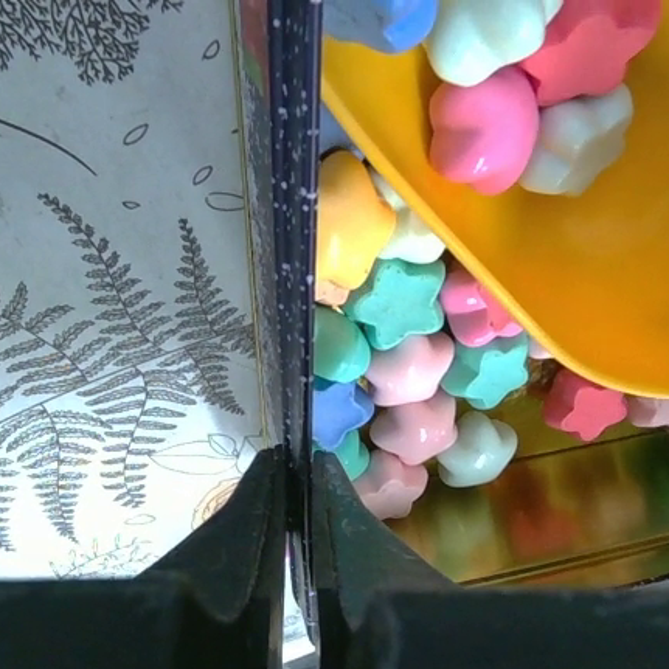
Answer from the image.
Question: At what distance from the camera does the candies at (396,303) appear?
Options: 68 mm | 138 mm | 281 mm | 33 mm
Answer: 138 mm

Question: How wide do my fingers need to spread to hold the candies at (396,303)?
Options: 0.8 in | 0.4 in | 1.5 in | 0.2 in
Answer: 0.8 in

